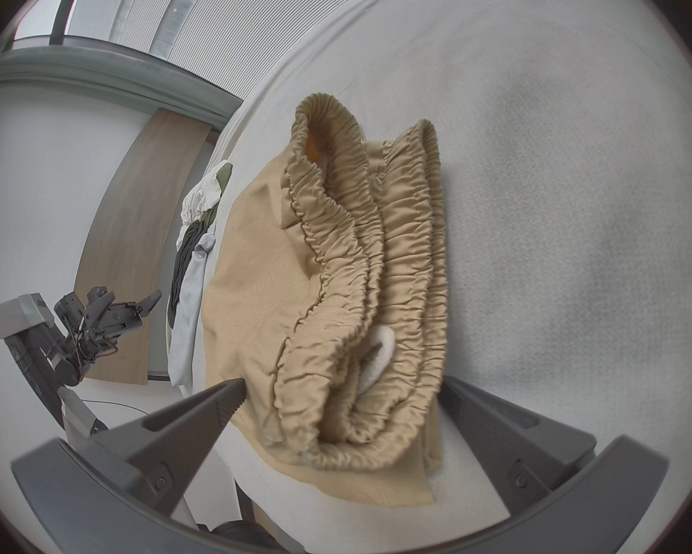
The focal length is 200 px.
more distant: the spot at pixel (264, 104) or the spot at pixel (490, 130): The spot at pixel (264, 104).
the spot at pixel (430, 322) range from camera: 72 millimetres.
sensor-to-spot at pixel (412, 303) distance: 74 millimetres.
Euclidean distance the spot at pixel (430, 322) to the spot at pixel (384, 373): 25 millimetres.
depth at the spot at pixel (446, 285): 75 millimetres.
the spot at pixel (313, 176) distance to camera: 81 millimetres.
